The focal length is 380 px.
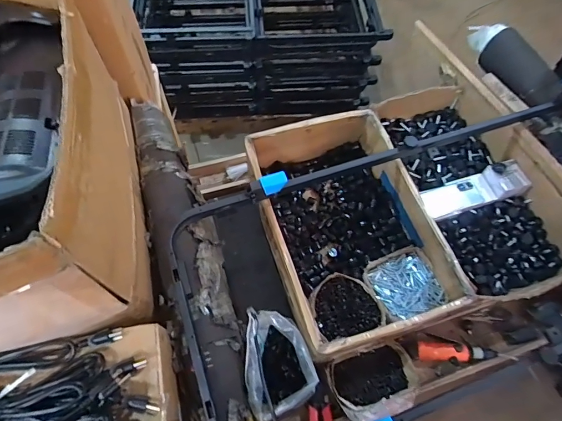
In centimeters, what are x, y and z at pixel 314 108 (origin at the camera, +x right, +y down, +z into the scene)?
(17.8, -53.9, 199.0)

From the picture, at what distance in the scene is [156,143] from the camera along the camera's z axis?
887 mm

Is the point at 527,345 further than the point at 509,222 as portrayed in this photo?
No

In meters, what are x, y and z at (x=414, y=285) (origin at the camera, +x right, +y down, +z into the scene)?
(0.307, 0.172, 0.867)

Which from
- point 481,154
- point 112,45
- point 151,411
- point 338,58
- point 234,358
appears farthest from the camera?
point 338,58

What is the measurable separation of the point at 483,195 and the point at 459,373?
1.488 feet

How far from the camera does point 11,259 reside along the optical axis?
390 mm

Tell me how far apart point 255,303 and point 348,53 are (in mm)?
1292

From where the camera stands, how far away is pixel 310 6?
2.199 meters

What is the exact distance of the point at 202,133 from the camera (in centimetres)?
201.4

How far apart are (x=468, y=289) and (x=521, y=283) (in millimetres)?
255

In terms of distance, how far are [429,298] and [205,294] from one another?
49.3 centimetres

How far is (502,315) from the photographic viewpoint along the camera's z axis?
941 millimetres

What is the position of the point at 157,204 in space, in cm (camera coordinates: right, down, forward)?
(-26.6, -1.3, 82.1)

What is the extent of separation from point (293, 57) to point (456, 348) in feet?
4.723

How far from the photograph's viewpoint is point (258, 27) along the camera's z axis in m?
1.570

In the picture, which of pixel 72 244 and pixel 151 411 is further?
pixel 151 411

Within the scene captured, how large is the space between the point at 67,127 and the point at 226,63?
1.229 metres

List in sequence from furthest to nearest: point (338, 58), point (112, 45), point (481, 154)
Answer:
point (338, 58)
point (481, 154)
point (112, 45)

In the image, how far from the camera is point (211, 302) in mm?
720

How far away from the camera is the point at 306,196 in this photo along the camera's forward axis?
1.023 metres

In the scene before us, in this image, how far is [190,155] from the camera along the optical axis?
1.992 metres

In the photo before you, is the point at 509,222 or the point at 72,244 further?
the point at 509,222
